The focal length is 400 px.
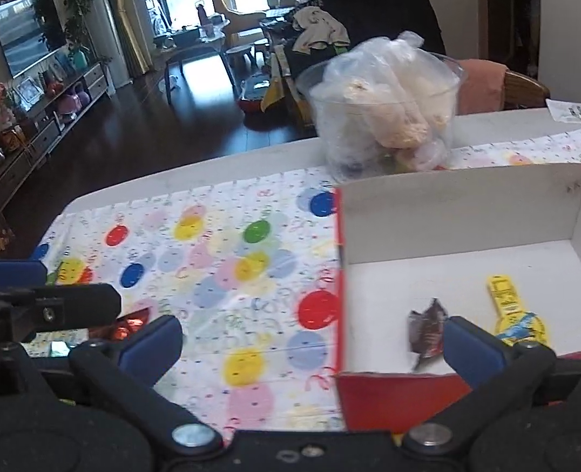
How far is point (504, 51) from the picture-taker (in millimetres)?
1948

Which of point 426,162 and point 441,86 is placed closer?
point 441,86

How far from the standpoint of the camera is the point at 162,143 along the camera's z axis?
2.734 metres

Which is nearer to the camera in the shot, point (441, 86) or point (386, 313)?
point (386, 313)

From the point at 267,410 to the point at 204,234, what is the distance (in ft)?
0.924

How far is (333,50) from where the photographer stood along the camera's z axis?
1.810m

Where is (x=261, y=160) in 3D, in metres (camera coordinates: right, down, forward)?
(-0.050, -0.127, 0.675)

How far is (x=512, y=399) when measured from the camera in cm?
6.3

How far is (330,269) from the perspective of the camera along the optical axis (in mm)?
453

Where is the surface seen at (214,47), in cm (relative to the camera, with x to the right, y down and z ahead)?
(-68.9, -165.4, 324.0)

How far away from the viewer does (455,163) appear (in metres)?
0.562

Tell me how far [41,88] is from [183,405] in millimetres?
3961

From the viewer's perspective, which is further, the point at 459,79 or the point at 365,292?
the point at 459,79

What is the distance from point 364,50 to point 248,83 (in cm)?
278.2

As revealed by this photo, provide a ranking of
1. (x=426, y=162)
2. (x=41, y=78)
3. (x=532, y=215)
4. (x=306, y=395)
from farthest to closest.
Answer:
(x=41, y=78), (x=426, y=162), (x=532, y=215), (x=306, y=395)

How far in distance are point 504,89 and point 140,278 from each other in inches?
32.08

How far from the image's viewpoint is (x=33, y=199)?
8.182 feet

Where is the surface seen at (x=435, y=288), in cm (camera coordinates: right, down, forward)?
(15.0, 5.6, 39.8)

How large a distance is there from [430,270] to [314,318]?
0.135 metres

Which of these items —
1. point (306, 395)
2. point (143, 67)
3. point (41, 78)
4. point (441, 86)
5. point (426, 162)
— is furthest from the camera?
point (143, 67)

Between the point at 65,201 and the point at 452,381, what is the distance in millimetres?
2675

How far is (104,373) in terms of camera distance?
7.4 cm

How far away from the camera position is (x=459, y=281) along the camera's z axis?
0.399 metres
